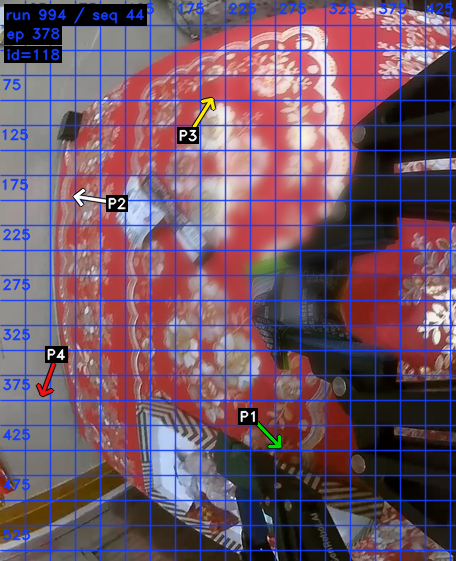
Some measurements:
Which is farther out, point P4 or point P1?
point P4
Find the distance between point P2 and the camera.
about 46.6 centimeters
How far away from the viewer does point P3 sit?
about 27.0 centimeters
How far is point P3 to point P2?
about 36.1 centimeters
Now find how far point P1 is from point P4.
about 59.4 centimeters
